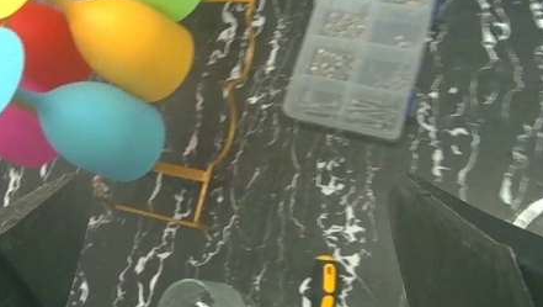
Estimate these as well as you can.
**Question:** How far away does the spot at pixel <265, 255> sit from the point where this was shot? Answer in a sentence.
**Answer:** The spot at pixel <265, 255> lies at roughly 62.0 cm from the camera.

**Question:** Estimate depth: the spot at pixel <121, 204>. Tell me briefly.
**Answer:** The depth of the spot at pixel <121, 204> is 70.3 cm.

**Question:** Quick check: how far is the spot at pixel <315, 233> from the spot at pixel <121, 204>? Answer in a sentence.
**Answer:** The direct distance between the spot at pixel <315, 233> and the spot at pixel <121, 204> works out to 26.7 cm.

**Question:** How long would a straight line from the spot at pixel <37, 287> to the spot at pixel <115, 225> be? Answer in a sentence.
**Answer:** The 3D distance between the spot at pixel <37, 287> and the spot at pixel <115, 225> comes to 61.2 cm.

**Question:** I want to know how far the spot at pixel <115, 225> is from the camera. Answer in a sentence.
**Answer:** The picture puts the spot at pixel <115, 225> at a depth of 69.8 cm.

**Question:** Quick one: the spot at pixel <315, 233> or the spot at pixel <250, 38>, which is farther out from the camera? Answer in a sentence.
**Answer:** Between the spot at pixel <315, 233> and the spot at pixel <250, 38>, the one that lies farther from the camera is the spot at pixel <250, 38>.

**Question:** For this image, determine the depth of the spot at pixel <37, 287>. Answer in a sentence.
**Answer:** The spot at pixel <37, 287> has a depth from the camera of 11.1 cm.

